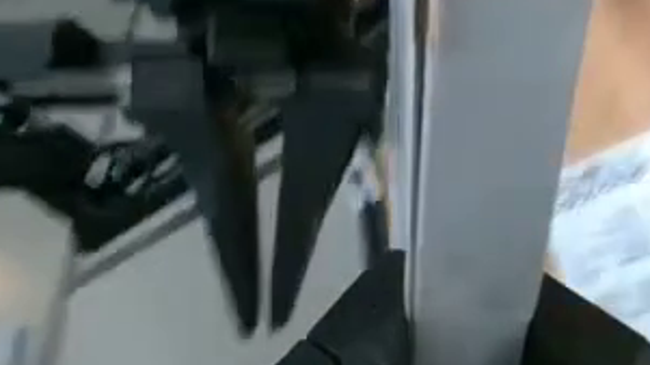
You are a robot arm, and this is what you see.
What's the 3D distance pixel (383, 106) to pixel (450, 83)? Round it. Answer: 15 cm
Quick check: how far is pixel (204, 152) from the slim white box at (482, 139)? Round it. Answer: 15 cm
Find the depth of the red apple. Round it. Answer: I don't see any red apple in this image.
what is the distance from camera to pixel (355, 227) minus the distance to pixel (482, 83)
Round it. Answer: 35 cm
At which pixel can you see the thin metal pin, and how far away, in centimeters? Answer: This image doesn't seem to have a thin metal pin in it.
